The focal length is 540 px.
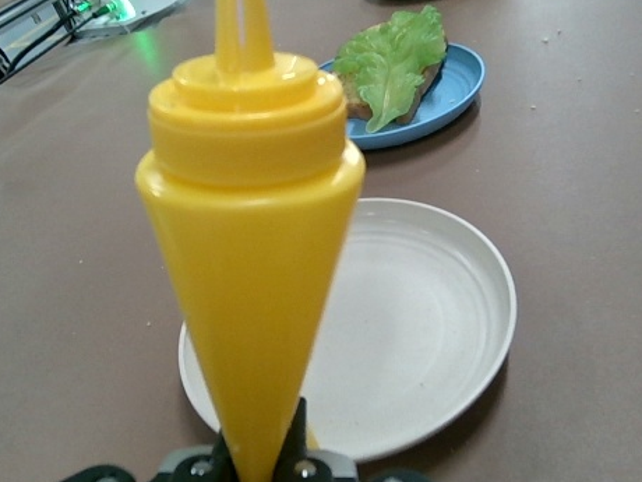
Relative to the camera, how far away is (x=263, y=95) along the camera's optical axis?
89mm

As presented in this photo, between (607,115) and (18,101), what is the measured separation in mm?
827

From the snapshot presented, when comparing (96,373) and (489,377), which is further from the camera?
(96,373)

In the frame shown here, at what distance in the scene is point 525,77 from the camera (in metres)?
0.522

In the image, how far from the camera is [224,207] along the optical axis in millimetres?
87

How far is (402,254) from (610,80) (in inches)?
11.00

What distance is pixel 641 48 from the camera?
1.681ft

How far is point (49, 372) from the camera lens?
0.370m

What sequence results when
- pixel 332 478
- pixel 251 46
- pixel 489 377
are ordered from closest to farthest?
1. pixel 251 46
2. pixel 332 478
3. pixel 489 377

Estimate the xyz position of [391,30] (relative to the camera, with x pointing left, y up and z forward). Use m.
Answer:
(-0.071, 0.213, 0.542)

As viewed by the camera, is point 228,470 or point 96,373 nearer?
point 228,470

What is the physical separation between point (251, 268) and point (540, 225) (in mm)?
318

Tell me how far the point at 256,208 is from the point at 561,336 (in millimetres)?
261

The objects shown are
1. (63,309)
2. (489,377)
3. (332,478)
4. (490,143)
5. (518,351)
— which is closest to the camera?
(332,478)

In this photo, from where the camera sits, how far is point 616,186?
378 mm

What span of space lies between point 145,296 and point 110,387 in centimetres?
8.0

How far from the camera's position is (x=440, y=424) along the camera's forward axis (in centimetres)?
24.6

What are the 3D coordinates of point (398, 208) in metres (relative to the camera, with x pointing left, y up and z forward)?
(-0.054, 0.022, 0.378)

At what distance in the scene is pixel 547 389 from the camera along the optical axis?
27.8 cm

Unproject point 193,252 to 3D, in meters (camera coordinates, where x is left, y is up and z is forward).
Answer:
(0.022, -0.002, 0.093)

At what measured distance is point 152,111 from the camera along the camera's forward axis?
3.63 inches

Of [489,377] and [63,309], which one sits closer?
[489,377]

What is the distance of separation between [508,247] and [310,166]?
29.6 centimetres
